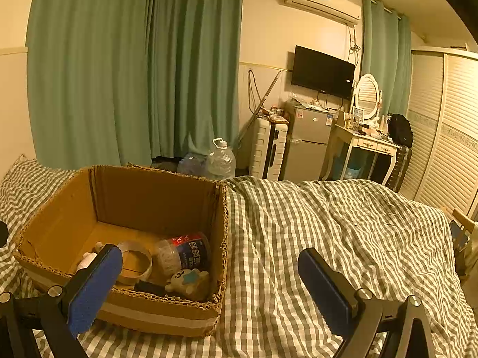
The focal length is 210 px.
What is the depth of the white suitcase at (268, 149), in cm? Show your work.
Physical span ≈ 30.5 cm
Edge pixels: (251, 147), (284, 151)
Span in pixels = √((284 - 251)² + (151 - 147)²) = 33 px
Depth = focal length · physical span / span in pixels = 210 · 30.5 / 33 = 194.1 cm
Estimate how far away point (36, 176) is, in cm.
57.0
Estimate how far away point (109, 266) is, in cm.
9.2
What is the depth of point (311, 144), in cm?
184.0
